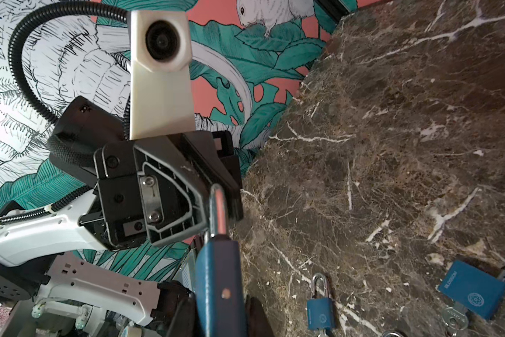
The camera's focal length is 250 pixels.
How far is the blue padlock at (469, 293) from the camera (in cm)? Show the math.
Physical span ≈ 3.4 cm
Edge pixels: (463, 306), (482, 271)
Span in the image = √((482 - 463)² + (306 - 271)²) = 40 px
Depth = focal length × physical span / span in the image = 250 × 3.4 / 40 = 21.2 cm
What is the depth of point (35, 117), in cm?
62.6
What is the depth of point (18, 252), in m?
0.336
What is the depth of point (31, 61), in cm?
58.6
